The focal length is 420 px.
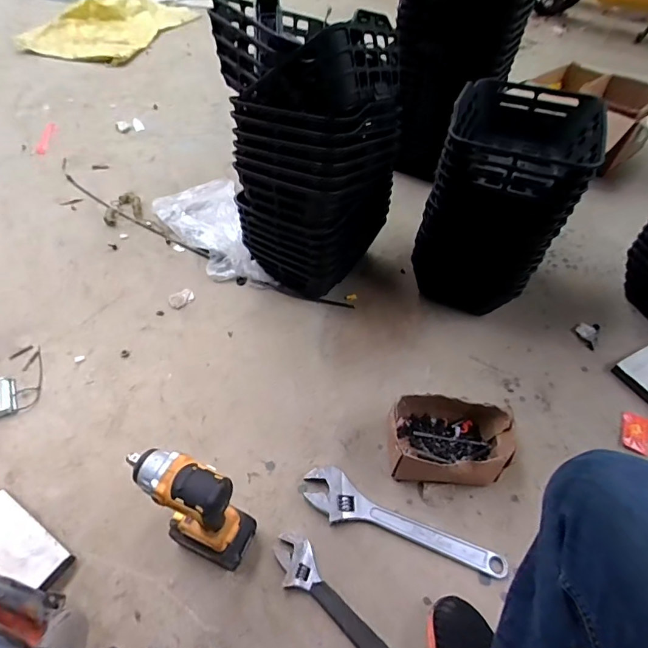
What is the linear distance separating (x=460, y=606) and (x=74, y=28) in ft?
9.329

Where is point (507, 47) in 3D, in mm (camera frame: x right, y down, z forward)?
(485, -729, 1119)

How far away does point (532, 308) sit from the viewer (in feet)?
3.582

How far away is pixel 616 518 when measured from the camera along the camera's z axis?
35.7 cm

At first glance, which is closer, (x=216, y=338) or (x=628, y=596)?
(x=628, y=596)

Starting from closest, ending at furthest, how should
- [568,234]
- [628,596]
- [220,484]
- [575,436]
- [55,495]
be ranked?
1. [628,596]
2. [220,484]
3. [55,495]
4. [575,436]
5. [568,234]

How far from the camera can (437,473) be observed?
734mm

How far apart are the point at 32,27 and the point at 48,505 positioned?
245.4 cm

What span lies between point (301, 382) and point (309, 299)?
0.784 feet

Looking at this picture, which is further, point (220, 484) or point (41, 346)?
point (41, 346)

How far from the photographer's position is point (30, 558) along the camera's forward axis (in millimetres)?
652

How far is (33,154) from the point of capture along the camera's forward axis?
1.447 m

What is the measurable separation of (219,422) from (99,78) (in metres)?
1.772

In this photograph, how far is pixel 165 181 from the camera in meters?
1.335

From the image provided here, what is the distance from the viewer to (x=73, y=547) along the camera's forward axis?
2.279ft

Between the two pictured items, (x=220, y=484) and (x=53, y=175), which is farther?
(x=53, y=175)

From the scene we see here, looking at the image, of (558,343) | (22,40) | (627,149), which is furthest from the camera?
(22,40)

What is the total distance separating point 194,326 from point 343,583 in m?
0.620

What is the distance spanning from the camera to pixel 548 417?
89.3 centimetres

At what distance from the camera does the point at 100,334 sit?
0.972 meters

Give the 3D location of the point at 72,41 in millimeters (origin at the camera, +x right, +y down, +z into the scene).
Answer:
(-1230, -1379, 2070)

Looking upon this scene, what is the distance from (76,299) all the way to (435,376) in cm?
87.2

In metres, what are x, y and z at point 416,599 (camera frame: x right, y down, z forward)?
(0.147, 0.437, 0.672)
